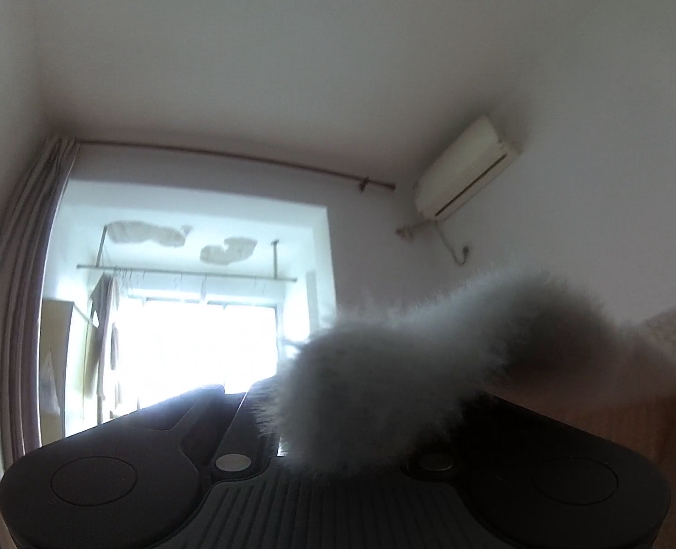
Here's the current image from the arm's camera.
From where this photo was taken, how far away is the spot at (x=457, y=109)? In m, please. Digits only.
1.77

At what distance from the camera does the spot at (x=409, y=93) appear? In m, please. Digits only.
1.66

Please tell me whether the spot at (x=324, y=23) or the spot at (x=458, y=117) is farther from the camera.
spot at (x=458, y=117)

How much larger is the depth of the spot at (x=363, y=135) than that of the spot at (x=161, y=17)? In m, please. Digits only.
0.85

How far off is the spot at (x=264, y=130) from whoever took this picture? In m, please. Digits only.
1.81

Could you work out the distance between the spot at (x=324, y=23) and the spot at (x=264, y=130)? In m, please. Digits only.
0.73

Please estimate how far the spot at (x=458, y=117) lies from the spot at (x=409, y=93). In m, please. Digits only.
0.37

